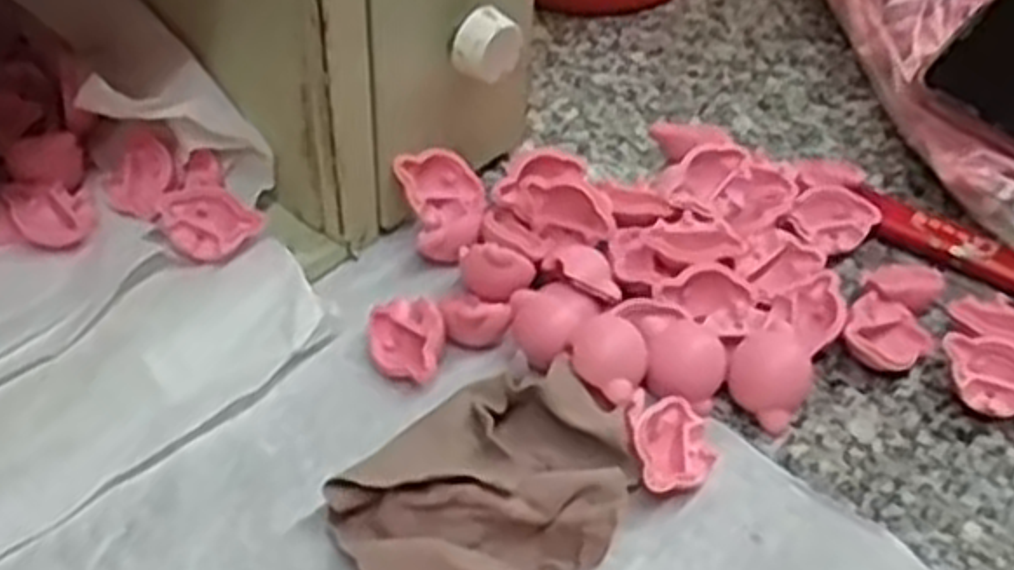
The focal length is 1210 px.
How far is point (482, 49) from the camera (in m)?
0.427
